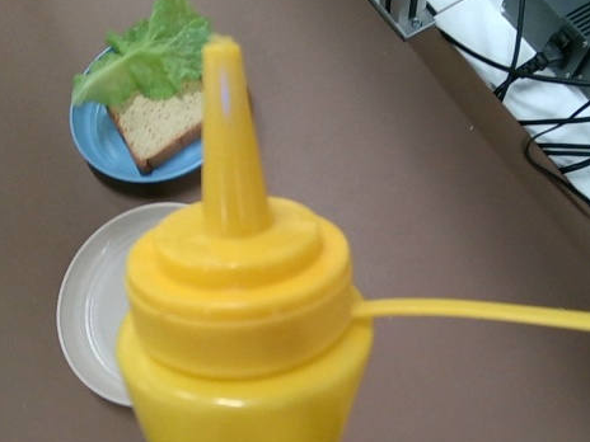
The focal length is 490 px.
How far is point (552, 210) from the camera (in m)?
0.481
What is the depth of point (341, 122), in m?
0.534
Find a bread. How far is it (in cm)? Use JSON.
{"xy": [157, 128], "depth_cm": 52.8}
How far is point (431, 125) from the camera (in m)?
0.522
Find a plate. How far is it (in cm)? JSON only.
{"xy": [92, 304], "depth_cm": 48.9}
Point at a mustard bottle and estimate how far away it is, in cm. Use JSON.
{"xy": [244, 347], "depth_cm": 6.7}
